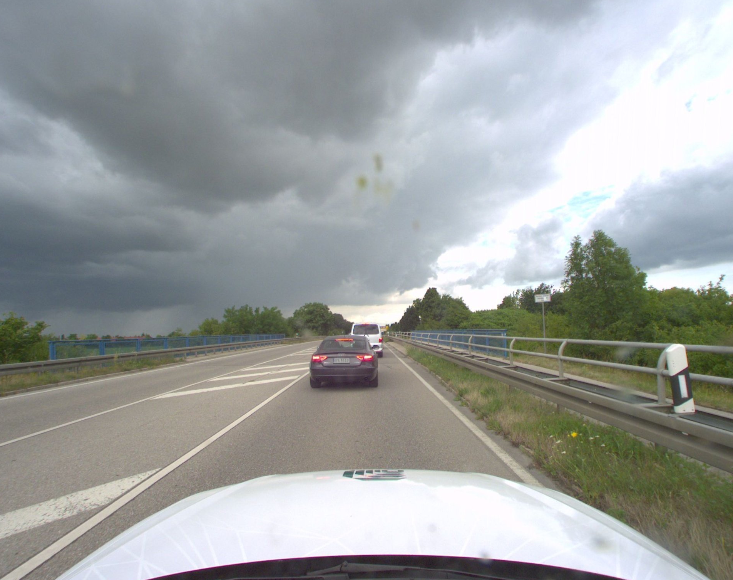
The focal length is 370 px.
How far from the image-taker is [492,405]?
6.18m

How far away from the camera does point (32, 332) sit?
14.4m

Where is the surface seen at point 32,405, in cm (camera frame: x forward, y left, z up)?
(799, 729, -250)

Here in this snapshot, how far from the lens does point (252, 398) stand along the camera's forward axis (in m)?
8.35

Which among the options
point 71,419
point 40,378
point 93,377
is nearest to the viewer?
point 71,419

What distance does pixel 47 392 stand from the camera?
9.97 meters

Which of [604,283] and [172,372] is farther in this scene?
[172,372]

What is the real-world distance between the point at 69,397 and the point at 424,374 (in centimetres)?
987

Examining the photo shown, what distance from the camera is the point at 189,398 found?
8.50 m

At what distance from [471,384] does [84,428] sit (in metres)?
7.21

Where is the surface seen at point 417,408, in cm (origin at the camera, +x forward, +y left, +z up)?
(697, -98, -226)

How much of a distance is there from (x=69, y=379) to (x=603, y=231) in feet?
62.2

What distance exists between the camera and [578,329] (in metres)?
13.1

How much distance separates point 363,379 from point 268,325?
39.8m

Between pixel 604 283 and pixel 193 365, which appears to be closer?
pixel 604 283

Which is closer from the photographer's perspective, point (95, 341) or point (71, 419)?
point (71, 419)

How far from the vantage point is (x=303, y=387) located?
9868mm

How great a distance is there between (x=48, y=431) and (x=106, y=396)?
3.65m

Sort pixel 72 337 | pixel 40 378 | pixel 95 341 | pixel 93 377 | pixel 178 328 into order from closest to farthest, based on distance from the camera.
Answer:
pixel 40 378 → pixel 93 377 → pixel 95 341 → pixel 72 337 → pixel 178 328

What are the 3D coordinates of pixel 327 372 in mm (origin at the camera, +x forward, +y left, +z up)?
(9041, 970, -2030)

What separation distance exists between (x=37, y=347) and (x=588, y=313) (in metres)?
22.6

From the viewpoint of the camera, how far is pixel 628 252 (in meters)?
13.4

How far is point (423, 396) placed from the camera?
26.9ft
